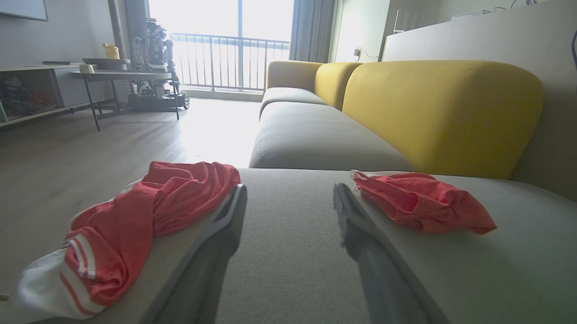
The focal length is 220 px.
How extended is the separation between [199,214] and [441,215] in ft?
1.165

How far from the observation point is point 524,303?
24.7cm

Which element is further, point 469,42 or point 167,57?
point 167,57

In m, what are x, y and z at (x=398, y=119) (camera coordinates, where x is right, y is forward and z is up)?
(0.473, 0.942, 0.226)

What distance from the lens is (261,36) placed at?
3632 mm

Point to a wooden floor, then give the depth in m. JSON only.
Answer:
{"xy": [90, 148], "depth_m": 1.505}

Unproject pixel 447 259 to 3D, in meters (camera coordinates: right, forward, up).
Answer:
(0.220, 0.299, -0.122)

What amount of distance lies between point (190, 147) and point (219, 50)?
276.2cm

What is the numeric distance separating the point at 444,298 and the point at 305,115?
3.455 ft

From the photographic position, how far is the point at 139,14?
313.8 cm

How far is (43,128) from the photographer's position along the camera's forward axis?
1.813m

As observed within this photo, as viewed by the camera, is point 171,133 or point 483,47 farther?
point 171,133

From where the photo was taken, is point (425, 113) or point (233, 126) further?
point (233, 126)

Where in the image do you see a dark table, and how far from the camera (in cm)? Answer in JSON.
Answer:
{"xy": [121, 75], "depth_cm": 181.8}

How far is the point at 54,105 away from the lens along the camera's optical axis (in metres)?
1.797

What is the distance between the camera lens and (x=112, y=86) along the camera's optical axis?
101.54 inches

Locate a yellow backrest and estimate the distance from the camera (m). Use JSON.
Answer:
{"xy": [441, 112], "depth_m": 0.706}

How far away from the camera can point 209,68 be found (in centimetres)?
377.4

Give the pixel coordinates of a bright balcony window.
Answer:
(225, 49)

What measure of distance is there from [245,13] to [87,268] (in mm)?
4236

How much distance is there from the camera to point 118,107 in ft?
8.145
